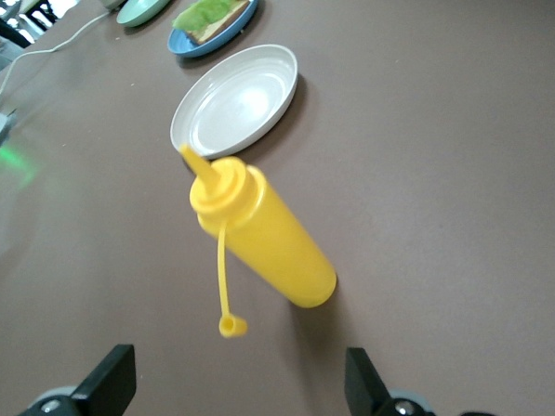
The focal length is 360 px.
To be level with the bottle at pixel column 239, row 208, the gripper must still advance 38 mm.
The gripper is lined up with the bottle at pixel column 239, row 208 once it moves 4 mm left and 64 mm up.
